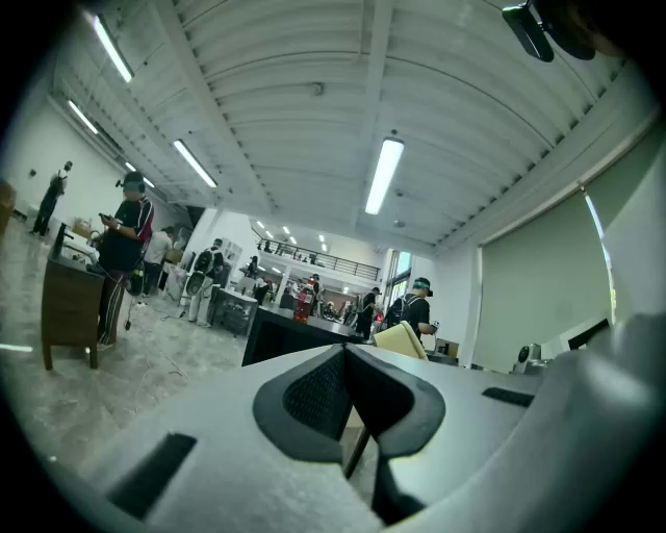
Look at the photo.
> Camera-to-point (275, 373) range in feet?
Maybe 0.2 feet.
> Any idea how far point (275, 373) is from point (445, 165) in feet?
Straight line: 7.5 feet.
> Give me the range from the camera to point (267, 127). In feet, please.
About 5.0 feet.
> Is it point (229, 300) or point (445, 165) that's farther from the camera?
Looks like point (229, 300).
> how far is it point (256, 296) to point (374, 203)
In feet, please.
9.8 feet
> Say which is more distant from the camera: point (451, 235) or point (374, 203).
Point (451, 235), I'd say.
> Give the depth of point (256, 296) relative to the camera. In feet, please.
The camera is 10.6 feet from point (256, 296).
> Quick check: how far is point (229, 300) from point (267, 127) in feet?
Straight line: 10.5 feet.
